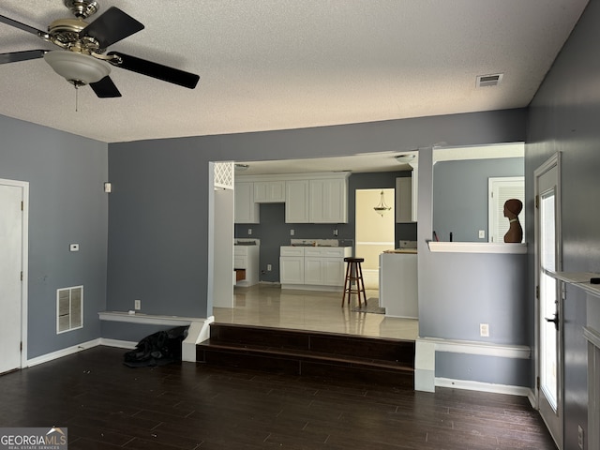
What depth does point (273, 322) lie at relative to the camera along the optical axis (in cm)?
487

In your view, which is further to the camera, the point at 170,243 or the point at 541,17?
the point at 170,243

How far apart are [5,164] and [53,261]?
3.76 feet

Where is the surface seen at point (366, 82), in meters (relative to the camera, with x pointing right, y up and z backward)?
(0.51, 1.09, -3.15)

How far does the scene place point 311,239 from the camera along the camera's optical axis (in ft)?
28.1

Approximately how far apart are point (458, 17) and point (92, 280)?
15.8ft

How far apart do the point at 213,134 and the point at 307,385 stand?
2964 millimetres

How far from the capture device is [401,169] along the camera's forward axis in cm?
773

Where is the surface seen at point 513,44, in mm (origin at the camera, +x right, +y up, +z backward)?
(1307, 1106, -2512)

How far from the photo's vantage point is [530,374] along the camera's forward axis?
3637mm

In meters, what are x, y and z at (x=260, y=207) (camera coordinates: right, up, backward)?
(-0.86, 0.38, -8.88)

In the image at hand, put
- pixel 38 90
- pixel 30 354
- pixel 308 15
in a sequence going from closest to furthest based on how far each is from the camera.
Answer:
pixel 308 15 < pixel 38 90 < pixel 30 354

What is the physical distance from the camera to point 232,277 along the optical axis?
239 inches

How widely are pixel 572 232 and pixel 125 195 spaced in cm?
479

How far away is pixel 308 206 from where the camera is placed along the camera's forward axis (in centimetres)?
821

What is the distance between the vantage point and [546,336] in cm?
318

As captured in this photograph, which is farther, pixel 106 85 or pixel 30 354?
pixel 30 354

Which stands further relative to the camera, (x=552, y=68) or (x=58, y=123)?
(x=58, y=123)

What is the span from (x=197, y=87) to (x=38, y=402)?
2.92 metres

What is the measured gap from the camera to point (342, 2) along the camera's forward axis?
2068mm

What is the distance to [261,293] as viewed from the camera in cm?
734

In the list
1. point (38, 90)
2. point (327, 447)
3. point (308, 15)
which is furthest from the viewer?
point (38, 90)

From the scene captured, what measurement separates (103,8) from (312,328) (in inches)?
140
